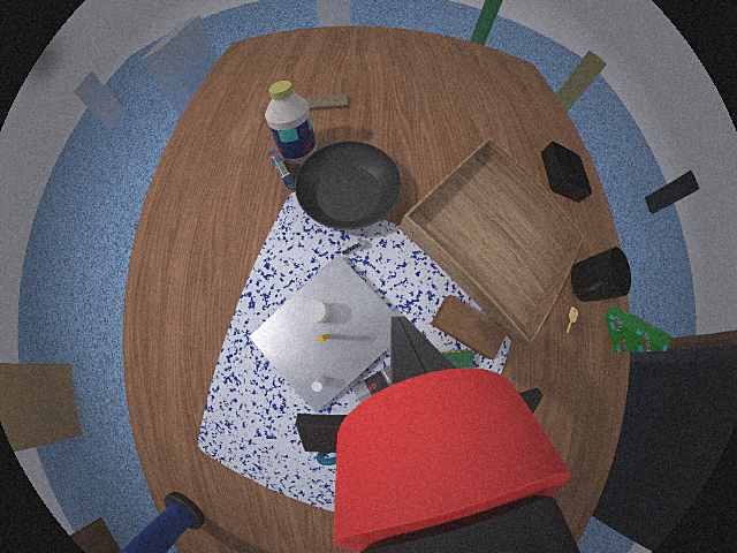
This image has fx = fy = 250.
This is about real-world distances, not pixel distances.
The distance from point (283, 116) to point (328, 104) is 173 millimetres.
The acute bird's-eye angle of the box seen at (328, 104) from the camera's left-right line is 4 deg.
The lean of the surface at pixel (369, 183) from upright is 90 deg.
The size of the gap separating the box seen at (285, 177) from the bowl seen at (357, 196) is 12 millimetres.
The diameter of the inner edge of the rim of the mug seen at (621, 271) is 82 millimetres.
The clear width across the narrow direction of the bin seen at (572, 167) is 97 millimetres.
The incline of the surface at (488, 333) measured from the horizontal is 0 deg.
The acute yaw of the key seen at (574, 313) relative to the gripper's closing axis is 54 deg.
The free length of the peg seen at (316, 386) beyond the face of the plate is 33 millimetres.
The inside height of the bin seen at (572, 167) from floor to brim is 40 millimetres.
